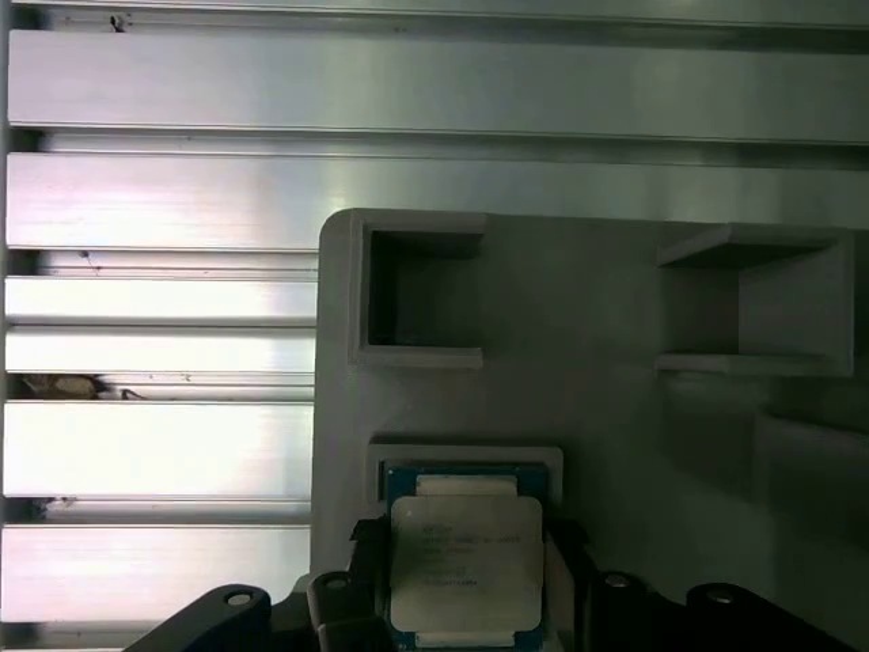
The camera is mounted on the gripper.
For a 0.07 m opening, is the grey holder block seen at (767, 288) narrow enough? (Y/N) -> Y
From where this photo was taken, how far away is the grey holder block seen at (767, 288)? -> 0.157 m
